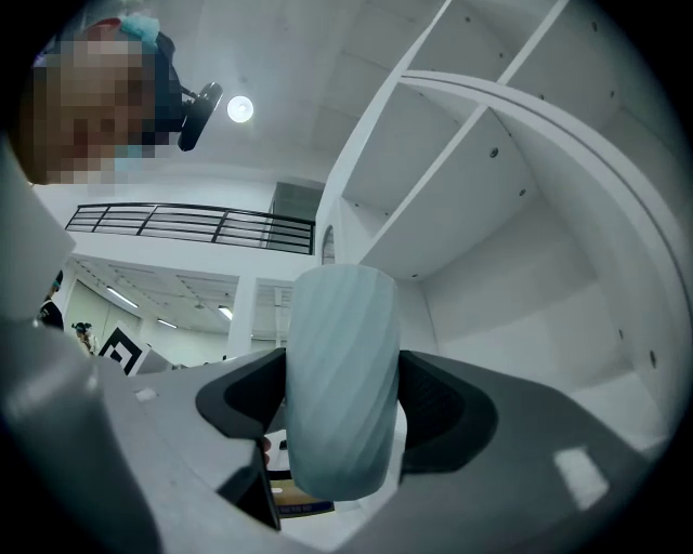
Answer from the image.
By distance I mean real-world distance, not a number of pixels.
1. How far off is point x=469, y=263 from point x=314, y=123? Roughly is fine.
161 in.
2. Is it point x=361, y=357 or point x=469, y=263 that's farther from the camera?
Point x=469, y=263.
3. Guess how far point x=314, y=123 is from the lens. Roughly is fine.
106 in.
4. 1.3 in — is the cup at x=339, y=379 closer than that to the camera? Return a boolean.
False
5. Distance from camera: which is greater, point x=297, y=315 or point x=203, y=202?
Point x=203, y=202.
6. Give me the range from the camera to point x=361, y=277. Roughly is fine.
3 in.
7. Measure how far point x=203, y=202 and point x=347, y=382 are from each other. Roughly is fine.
146 in.
